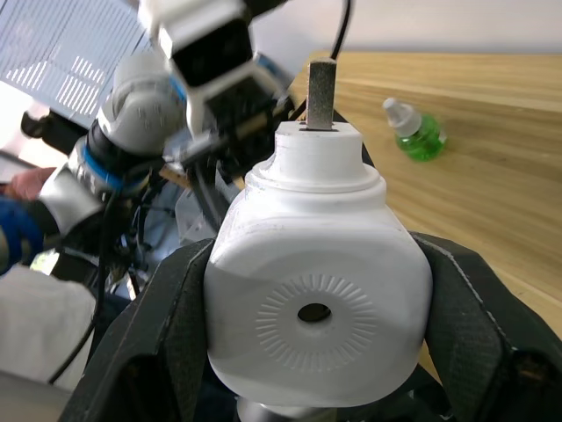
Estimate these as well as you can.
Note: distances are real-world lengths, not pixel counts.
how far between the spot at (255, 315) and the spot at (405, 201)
0.323 m
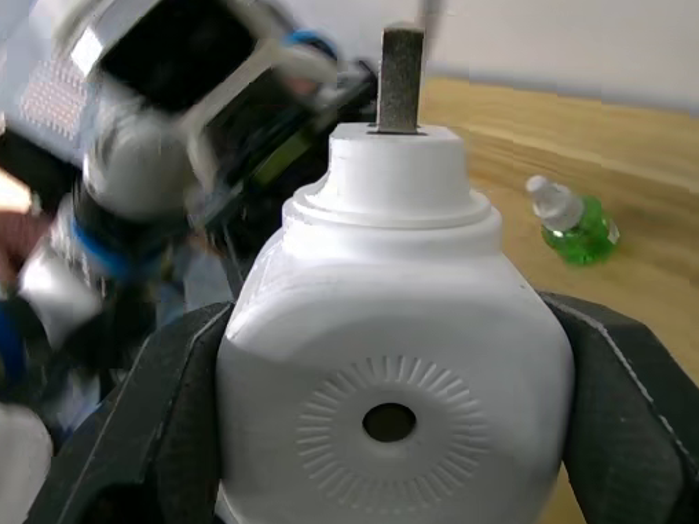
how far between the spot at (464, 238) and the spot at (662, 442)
0.035 m
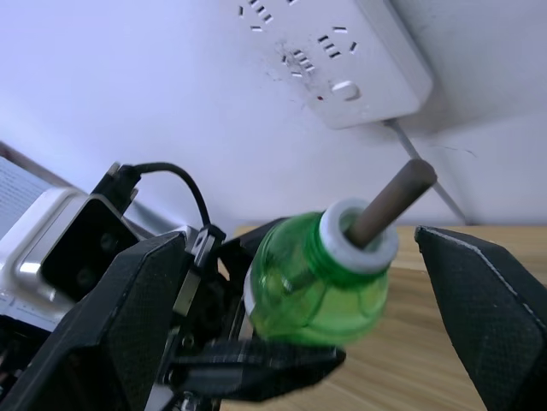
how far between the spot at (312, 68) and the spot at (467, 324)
0.182 m
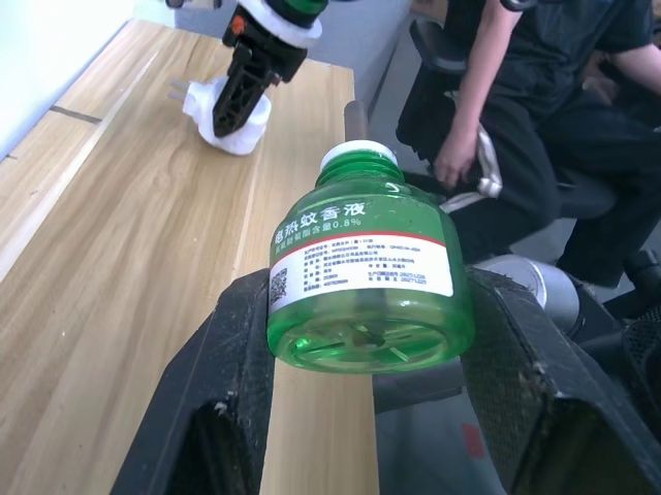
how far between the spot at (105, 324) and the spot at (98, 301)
0.017 m
